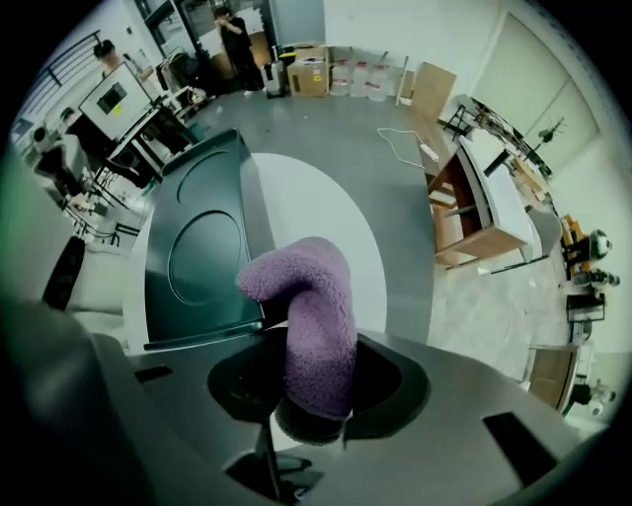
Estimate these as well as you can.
Operator: camera to the point at (402, 280) distance pls
Answer in metres. Use a full sentence.
Robot: The point at (402, 280) lies at roughly 0.788 meters from the camera.
Operator: What's the distance from my viewpoint to the point at (206, 264) (metres)? Use a full sentence.
Robot: The z-distance from the camera to the point at (206, 264) is 0.110 meters.
Operator: Who's closer to the camera, the point at (226, 142) or the point at (457, 225)? Use a full sentence.
Robot: Between the point at (226, 142) and the point at (457, 225), the one more in the foreground is the point at (226, 142).
Operator: Need depth of the point at (324, 170) from the camera. Answer in metres. Use a full sentence.
Robot: Looking through the camera, the point at (324, 170) is about 1.040 meters away.
Operator: The point at (365, 134) and the point at (217, 176): which one is nearer to the camera? Use a full sentence.
Robot: Checking the point at (365, 134) against the point at (217, 176), the one with less depth is the point at (217, 176).
